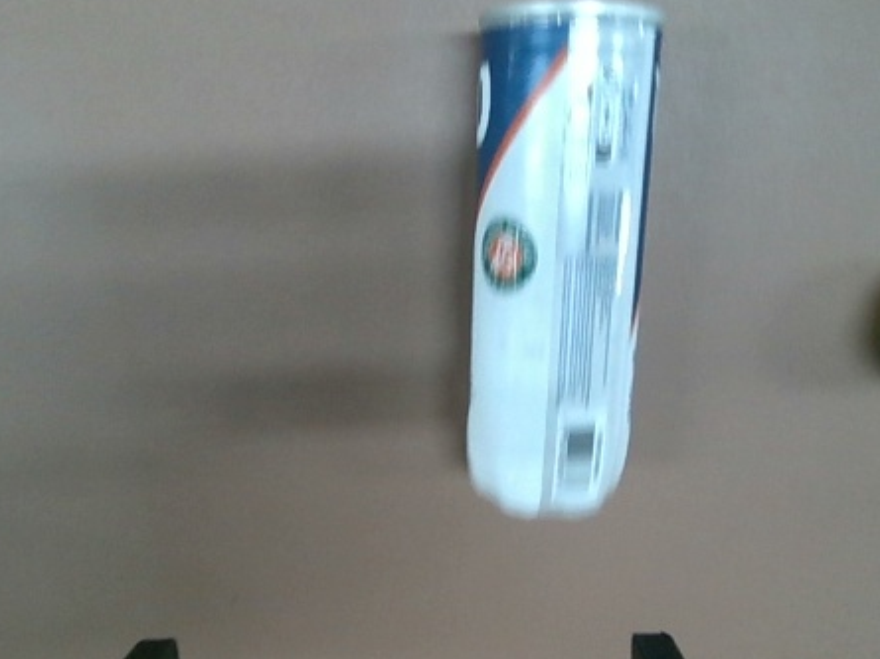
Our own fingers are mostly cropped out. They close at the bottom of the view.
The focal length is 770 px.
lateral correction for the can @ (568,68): right
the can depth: 282mm
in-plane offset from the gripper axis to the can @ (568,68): right 53mm, up 156mm
